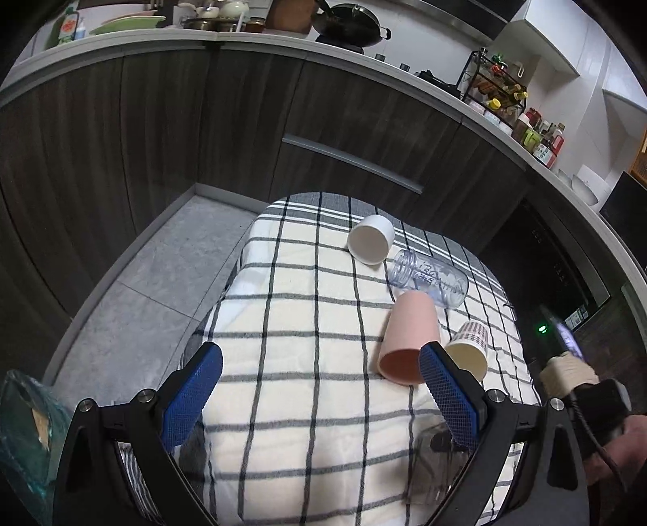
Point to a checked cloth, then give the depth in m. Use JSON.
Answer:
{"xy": [307, 316], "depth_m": 0.304}

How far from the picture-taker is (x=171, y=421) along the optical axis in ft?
0.196

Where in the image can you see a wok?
(352, 24)

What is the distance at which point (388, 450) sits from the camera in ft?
0.702

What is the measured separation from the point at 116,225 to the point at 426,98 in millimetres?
1142

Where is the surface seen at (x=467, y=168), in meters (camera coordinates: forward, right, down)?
(0.787, 0.580, -0.421)

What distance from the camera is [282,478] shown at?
0.171 metres

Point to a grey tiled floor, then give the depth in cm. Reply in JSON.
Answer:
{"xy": [161, 263], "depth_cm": 83.2}

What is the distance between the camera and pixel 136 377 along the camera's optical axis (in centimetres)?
55.2

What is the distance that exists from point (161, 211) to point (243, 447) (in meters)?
1.006

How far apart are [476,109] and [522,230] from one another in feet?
2.023

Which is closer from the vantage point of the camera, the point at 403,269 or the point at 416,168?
the point at 403,269

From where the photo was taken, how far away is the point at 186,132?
0.775m

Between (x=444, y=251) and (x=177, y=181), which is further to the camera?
(x=177, y=181)

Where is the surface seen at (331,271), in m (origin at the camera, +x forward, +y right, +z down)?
(0.368, 0.017, -0.005)

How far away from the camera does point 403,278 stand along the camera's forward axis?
353 mm

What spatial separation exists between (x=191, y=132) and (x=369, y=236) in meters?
0.924

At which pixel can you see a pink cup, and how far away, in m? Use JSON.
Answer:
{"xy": [409, 340], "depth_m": 0.244}

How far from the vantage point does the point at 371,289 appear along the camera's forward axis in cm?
37.0

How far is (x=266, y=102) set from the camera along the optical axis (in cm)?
75.9

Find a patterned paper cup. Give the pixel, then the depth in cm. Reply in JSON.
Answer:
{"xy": [469, 347], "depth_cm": 26.4}

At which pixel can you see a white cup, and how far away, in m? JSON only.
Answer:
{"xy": [370, 239], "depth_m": 0.373}

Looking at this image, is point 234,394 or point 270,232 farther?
point 270,232
